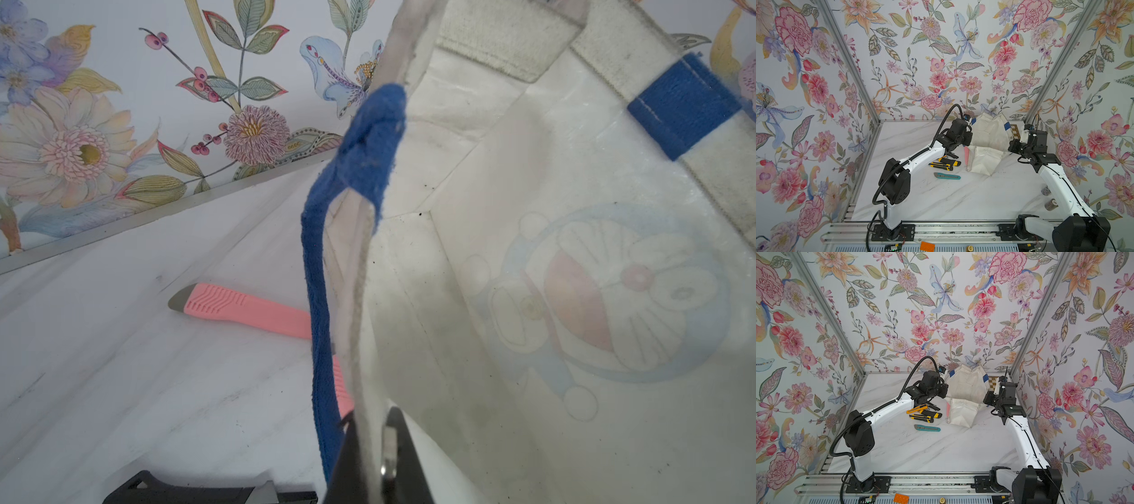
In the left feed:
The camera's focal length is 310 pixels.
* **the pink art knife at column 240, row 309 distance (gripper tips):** 10.4 inches
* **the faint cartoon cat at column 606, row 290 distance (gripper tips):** 8.1 inches
